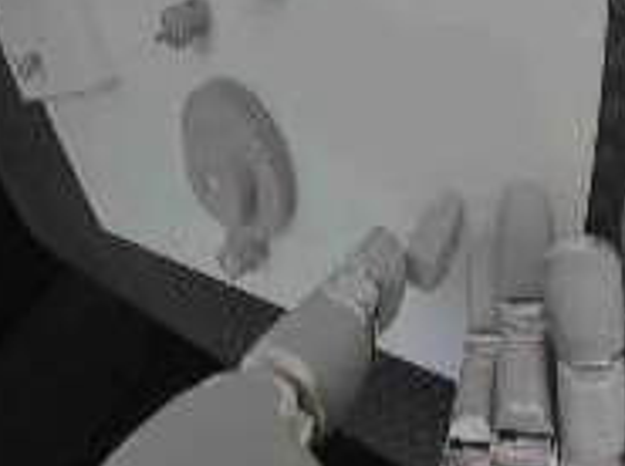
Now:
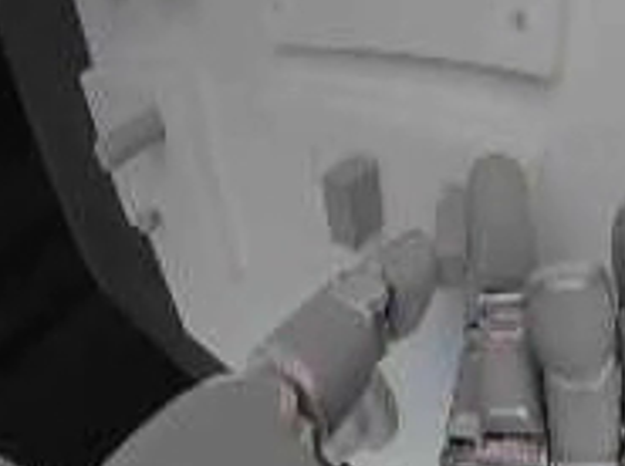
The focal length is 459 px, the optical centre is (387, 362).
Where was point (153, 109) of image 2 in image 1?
out of view
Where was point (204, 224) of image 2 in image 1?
[64, 7]
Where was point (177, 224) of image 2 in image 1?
[46, 32]
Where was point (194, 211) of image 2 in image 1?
out of view
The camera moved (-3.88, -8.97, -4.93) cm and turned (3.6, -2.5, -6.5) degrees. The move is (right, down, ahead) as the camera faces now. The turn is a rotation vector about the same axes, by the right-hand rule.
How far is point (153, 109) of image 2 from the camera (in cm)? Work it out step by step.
Match in image 1: out of view, so can't triangulate
Depth by eye ≈ 20.4 cm
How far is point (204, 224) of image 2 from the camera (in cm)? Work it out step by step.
Match in image 1: (64, 7)
Lens distortion: too large to triangulate
Depth by eye ≈ 23.6 cm
